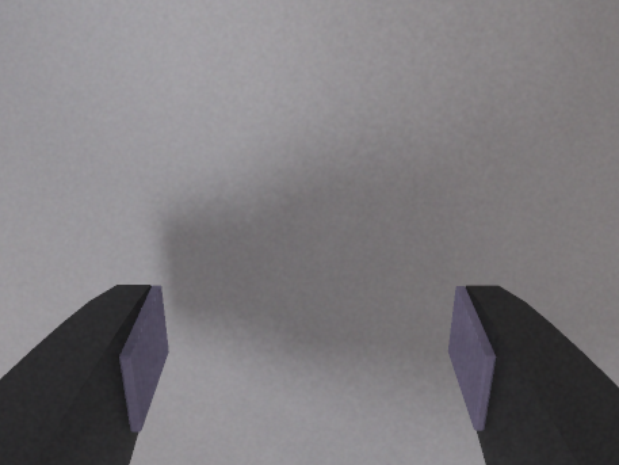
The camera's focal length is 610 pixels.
<question>At what distance from the camera does the spot at pixel column 499, row 152 appear?</question>
<answer>Around 5.7 in.</answer>
<question>am i right that the spot at pixel column 373, row 23 is further from camera than the spot at pixel column 6, row 326</question>
<answer>No.</answer>
<question>Where along the depth axis is the spot at pixel column 616, row 8, counting from the camera?</question>
<answer>Around 5.1 in.</answer>
<question>Tell me how far into the scene the spot at pixel column 381, row 342 sits, measured from the camera.</question>
<answer>Around 6.6 in.</answer>
<question>What distance separates the spot at pixel column 373, row 23 from the spot at pixel column 159, row 425?</question>
<answer>Around 4.9 in.</answer>
<question>How far from the camera would you say the spot at pixel column 8, row 308 is?</question>
<answer>Around 6.3 in.</answer>
<question>How far from the spot at pixel column 8, row 308 is the spot at pixel column 381, row 342?</question>
<answer>Around 3.9 in.</answer>
<question>How far apart, point to point, are the spot at pixel column 6, row 326 and the spot at pixel column 616, row 8?</question>
<answer>Around 6.5 in.</answer>
